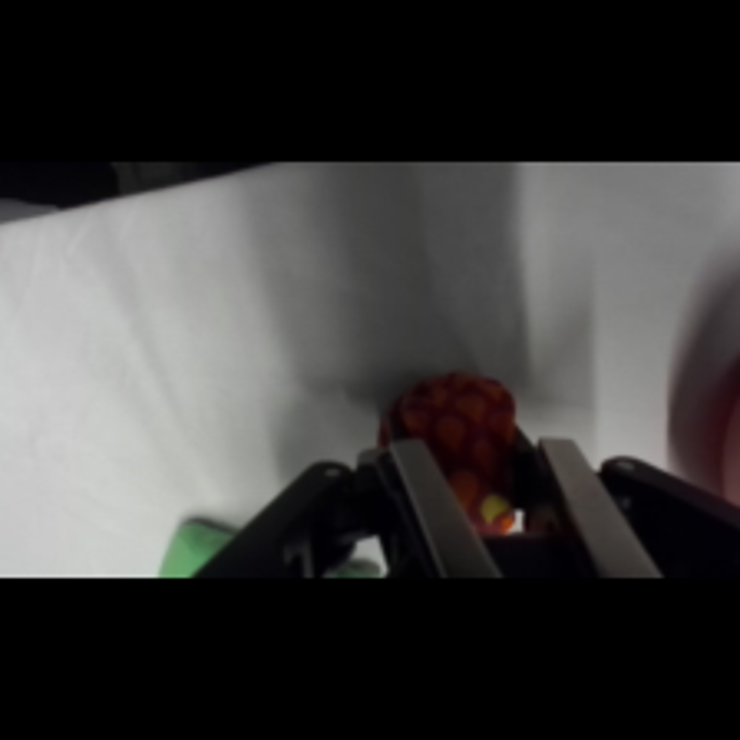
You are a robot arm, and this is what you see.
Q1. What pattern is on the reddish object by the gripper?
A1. Scale-like bumps

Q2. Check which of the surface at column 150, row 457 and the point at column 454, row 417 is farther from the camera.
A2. surface at column 150, row 457

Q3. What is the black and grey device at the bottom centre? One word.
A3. Gripper

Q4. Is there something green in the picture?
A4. Yes, there is a green object near the bottom left.

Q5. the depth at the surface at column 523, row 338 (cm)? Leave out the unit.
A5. 16.5

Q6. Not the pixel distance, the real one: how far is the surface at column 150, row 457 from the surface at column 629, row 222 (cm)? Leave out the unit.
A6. 21.9

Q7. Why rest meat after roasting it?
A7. So it stays juicy when cut

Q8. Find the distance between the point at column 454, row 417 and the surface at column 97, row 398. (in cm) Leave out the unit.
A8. 14.5

